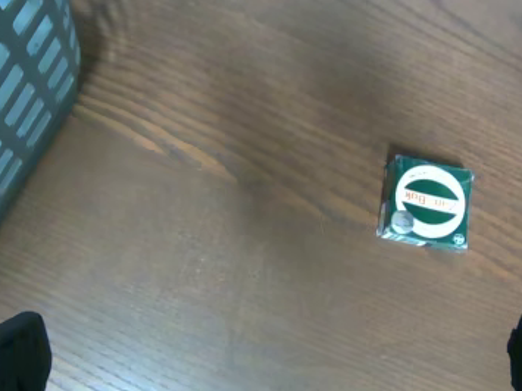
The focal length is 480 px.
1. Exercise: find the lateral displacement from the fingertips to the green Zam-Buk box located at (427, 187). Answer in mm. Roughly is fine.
Right: 116 mm.
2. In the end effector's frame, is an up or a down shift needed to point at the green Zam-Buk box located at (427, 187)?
Down.
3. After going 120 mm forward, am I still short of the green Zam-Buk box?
Yes.
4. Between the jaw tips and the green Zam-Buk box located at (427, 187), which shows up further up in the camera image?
The green Zam-Buk box located at (427, 187).
